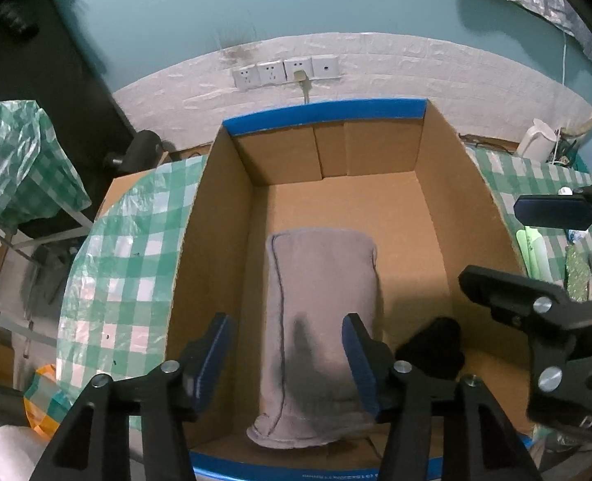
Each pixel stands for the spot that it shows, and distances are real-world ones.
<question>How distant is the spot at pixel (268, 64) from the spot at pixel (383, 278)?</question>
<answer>0.734 meters</answer>
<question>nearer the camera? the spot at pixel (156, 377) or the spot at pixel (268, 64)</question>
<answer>the spot at pixel (156, 377)</answer>
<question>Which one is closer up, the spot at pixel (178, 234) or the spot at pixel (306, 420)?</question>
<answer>the spot at pixel (306, 420)</answer>
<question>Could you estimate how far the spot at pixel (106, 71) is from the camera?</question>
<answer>0.562 meters</answer>
